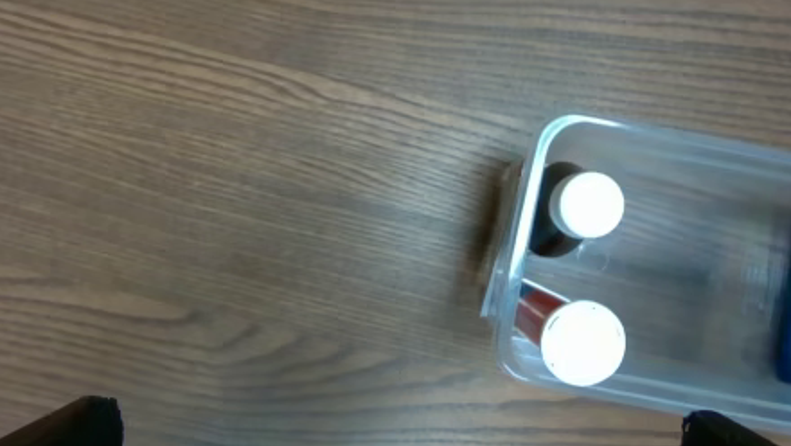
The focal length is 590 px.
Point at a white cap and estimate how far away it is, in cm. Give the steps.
Location: (581, 340)
Edge pixels: (540, 343), (624, 343)
Apparent size = 624 − 540 = 84 px
Real size ≈ 3.4 cm
Depth = focal length × real size ÷ apparent size = 590 × 3.4 ÷ 84 = 23.9 cm
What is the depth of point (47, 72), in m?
0.359
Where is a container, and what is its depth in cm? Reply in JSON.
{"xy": [685, 270], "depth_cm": 37.9}
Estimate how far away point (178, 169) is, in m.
0.363
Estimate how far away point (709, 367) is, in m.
0.380
